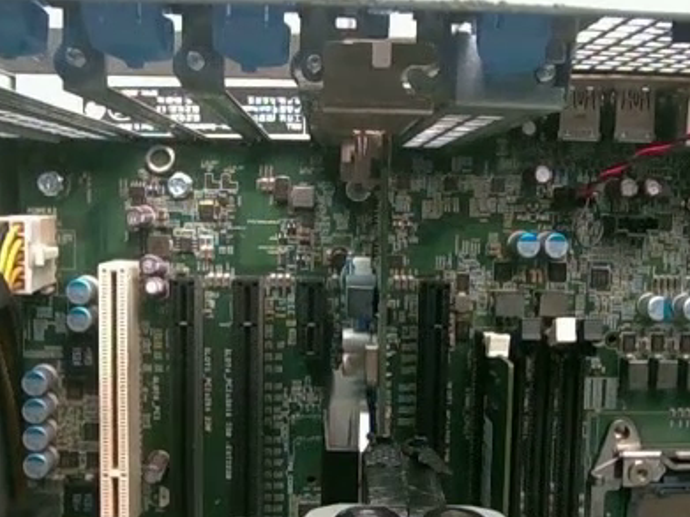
Input: From this vantage point, how far off is the point at (574, 189)? Reply in plain English.
Output: Approximately 22.6 cm.
Input: From this vantage point, how far off is the point at (246, 74)? Reply in plain English.
Output: Approximately 12.0 cm.
Input: From this vantage point, how far off is the point at (240, 149)? Reply in plain English.
Output: Approximately 22.9 cm.
Input: From this vantage point, how far off is the point at (285, 472)? Reply in plain English.
Output: Approximately 23.7 cm.
Input: From this vantage point, how far off is the point at (82, 163)? Reply in plain English.
Output: Approximately 22.8 cm.
